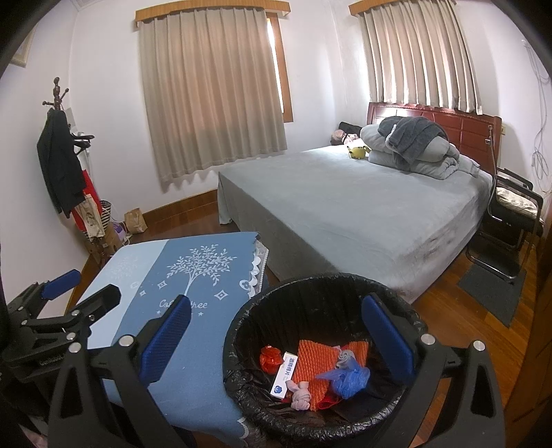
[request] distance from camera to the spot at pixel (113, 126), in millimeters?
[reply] Around 1512 mm
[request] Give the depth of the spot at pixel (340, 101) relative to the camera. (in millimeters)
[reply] Around 2641 mm
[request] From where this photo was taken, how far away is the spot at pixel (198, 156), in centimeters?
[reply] Around 210.1 cm
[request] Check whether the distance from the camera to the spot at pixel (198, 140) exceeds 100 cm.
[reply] Yes
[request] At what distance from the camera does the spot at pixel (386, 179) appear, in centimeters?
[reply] Around 113.9 cm
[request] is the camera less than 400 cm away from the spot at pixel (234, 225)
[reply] Yes
